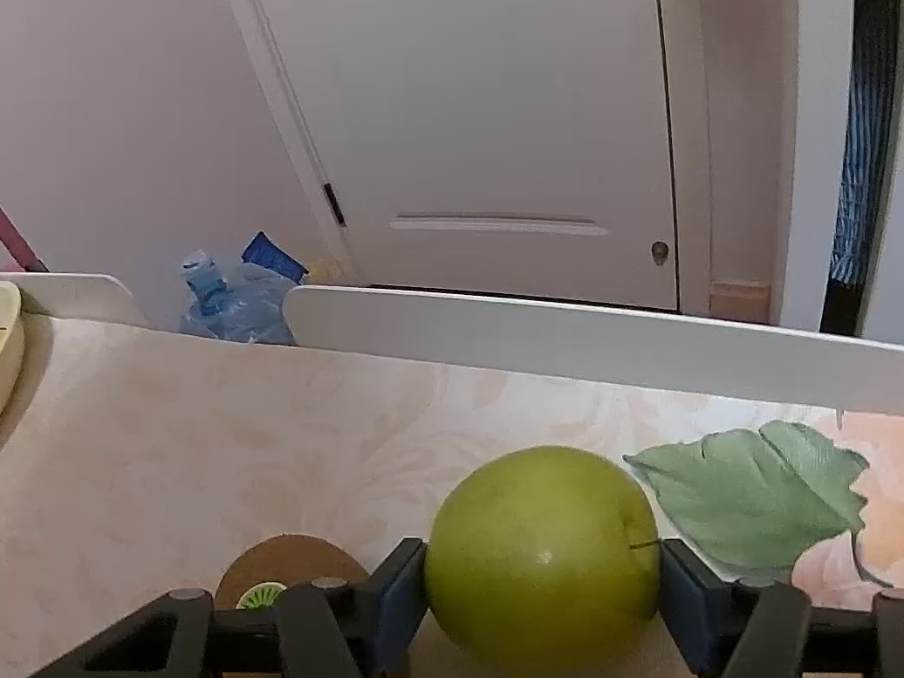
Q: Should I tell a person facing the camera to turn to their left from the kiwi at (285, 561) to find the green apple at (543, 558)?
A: Yes.
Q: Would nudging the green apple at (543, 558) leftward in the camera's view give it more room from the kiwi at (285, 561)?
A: No.
